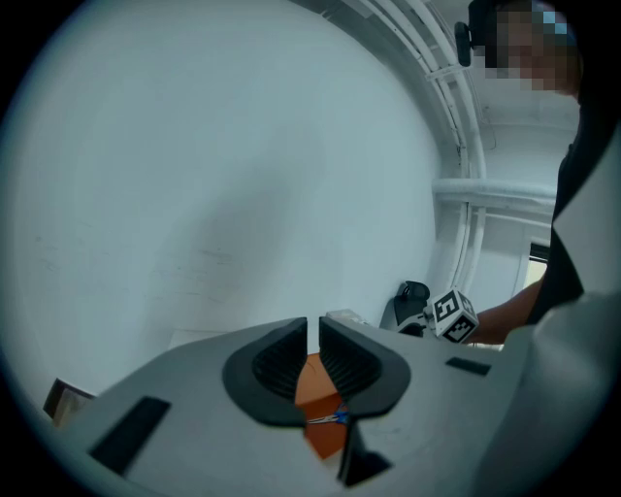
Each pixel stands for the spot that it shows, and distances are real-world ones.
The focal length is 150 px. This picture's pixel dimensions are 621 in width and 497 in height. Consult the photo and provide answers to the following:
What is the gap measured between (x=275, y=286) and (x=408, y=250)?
1.032 metres

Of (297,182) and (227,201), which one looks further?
(297,182)

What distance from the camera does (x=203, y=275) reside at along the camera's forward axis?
39.2 cm

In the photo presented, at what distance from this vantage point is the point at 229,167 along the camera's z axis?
370 millimetres

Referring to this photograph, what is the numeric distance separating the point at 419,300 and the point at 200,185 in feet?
5.133

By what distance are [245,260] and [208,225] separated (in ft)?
0.518

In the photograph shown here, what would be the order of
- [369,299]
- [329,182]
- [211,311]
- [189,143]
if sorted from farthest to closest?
[369,299]
[329,182]
[211,311]
[189,143]

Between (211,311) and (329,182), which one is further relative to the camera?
(329,182)

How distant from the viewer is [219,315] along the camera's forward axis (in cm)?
43.8

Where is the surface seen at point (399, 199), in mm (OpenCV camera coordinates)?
(563, -306, 836)

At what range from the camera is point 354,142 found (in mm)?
573

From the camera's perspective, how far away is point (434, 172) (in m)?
1.167

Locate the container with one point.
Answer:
(315,386)

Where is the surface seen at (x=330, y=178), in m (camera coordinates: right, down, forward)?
(0.075, -0.275, 0.550)

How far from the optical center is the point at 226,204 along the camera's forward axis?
15.40 inches

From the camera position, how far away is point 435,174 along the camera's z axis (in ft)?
3.902

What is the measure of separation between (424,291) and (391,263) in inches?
21.24

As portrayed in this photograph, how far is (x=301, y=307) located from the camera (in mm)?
607
